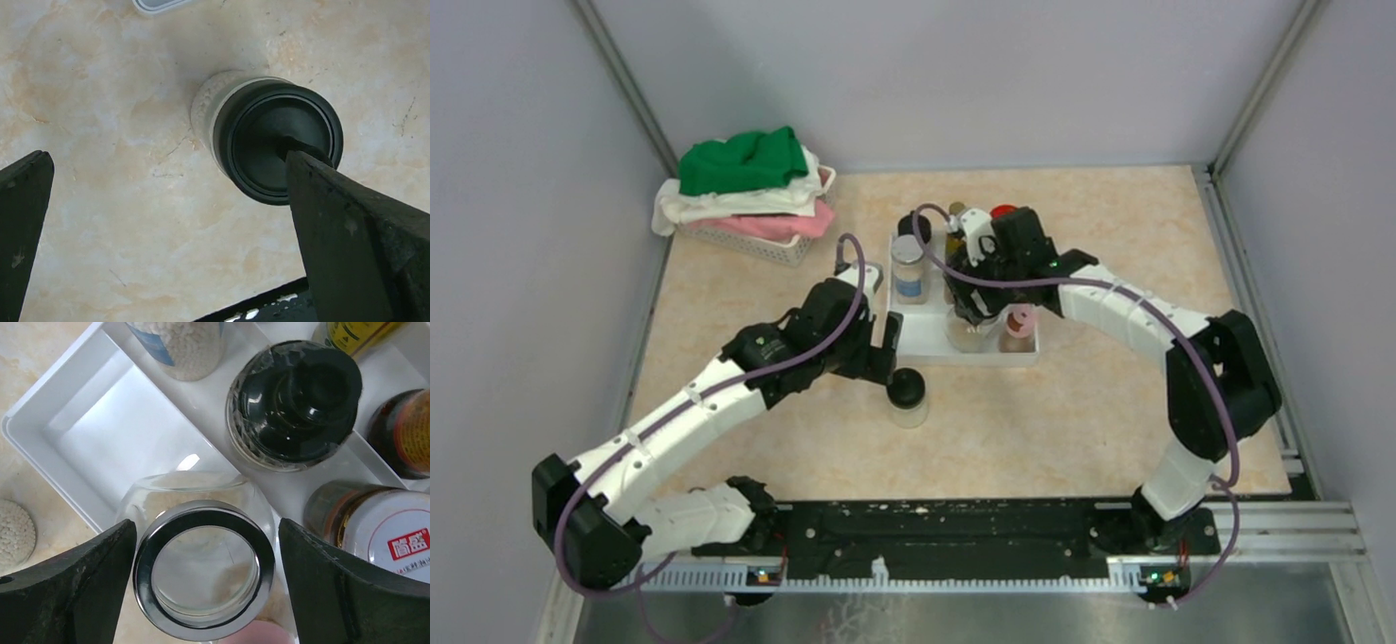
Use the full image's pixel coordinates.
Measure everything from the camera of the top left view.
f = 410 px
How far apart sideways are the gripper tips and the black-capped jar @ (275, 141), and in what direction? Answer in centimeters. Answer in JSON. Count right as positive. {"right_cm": 5.3}
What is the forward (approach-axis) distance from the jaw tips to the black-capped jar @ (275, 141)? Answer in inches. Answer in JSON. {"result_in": 1.4}
